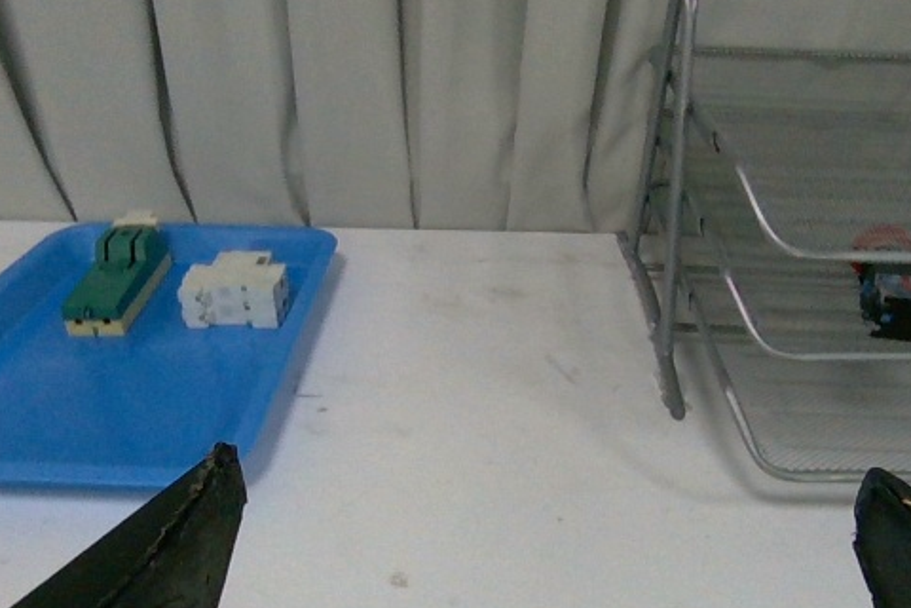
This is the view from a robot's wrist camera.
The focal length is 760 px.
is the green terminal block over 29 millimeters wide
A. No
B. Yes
B. Yes
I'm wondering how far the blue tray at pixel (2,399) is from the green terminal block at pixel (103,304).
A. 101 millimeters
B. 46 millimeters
A. 101 millimeters
